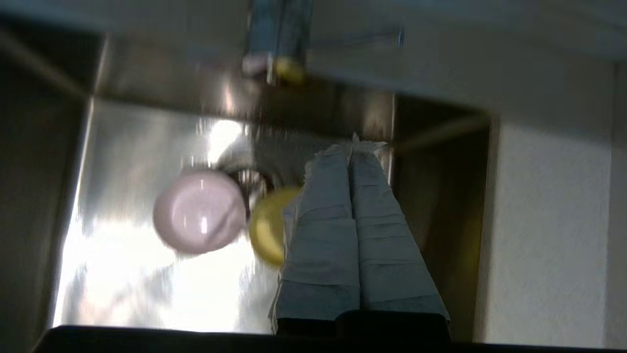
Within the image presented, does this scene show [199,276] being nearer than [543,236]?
No

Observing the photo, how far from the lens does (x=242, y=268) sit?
0.482m

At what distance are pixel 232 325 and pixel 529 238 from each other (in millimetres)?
411

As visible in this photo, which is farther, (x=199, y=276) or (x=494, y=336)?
(x=199, y=276)

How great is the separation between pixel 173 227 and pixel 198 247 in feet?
0.153

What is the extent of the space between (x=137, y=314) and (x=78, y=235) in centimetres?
13.8

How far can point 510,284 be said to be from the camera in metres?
0.328

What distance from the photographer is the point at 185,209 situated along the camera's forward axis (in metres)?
0.457

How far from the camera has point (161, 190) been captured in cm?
46.1

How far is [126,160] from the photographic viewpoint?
0.451 meters

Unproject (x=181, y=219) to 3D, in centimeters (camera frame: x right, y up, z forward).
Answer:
(-19.3, -6.0, 45.6)

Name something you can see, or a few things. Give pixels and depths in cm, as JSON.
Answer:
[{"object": "round drain", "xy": [247, 179], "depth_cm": 47.9}]

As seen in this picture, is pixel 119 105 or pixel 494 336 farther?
pixel 119 105

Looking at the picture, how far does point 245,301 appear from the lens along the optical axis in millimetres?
479

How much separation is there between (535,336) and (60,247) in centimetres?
58.2

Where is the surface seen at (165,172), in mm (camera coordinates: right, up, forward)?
(-220, 8, 464)

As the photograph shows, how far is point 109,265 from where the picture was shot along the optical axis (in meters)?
0.440

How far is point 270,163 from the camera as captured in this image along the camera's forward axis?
1.599ft
